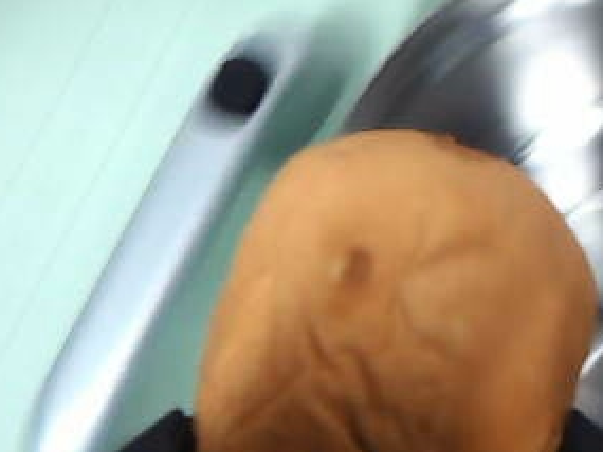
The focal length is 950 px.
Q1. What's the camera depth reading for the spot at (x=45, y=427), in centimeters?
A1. Roughly 24.5cm.

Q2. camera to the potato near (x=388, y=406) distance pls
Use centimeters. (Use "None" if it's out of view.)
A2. Roughly 10.1cm.

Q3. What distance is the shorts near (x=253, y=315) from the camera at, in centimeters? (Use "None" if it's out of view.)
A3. None

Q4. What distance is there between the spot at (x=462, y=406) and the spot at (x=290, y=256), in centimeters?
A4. Roughly 2.6cm.

